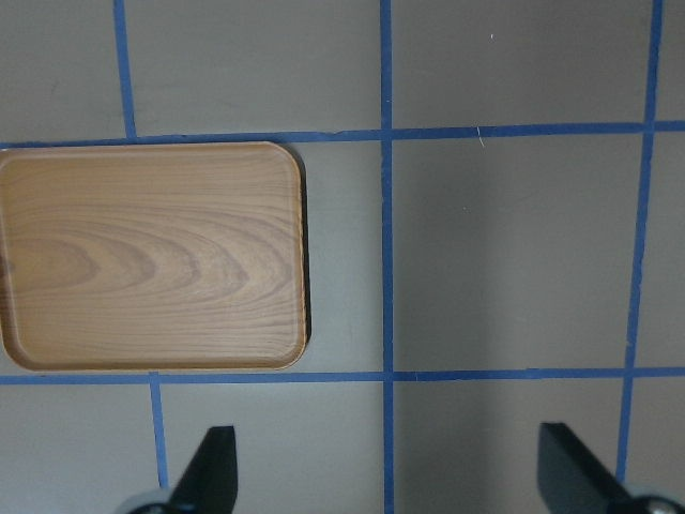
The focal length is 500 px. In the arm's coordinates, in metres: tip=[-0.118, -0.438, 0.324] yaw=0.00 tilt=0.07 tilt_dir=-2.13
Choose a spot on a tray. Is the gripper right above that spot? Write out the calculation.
Tray: at (151, 256)
Going straight down, the gripper lands at: (370, 262)
Error right in the image: about -0.217 m
Error up in the image: about 0.007 m
Image right, in the arm's axes = (cos(yaw), sin(yaw)) = (cos(0.00), sin(0.00)) = (1.000, 0.000)
Image up, in the arm's axes = (-sin(yaw), cos(yaw)) = (0.000, 1.000)
Move = error right * image right + error up * image up = -0.217 * (1.000, 0.000) + 0.007 * (0.000, 1.000) = (-0.217, 0.007) m
Goal = tip + move = (-0.118, -0.438) + (-0.217, 0.007) = (-0.335, -0.431) m
Distance to move = sqrt((-0.217)^2 + 0.007^2) = 0.217 m
Lined up (within 0.02 m)? 0.217 >= 0.02, so no
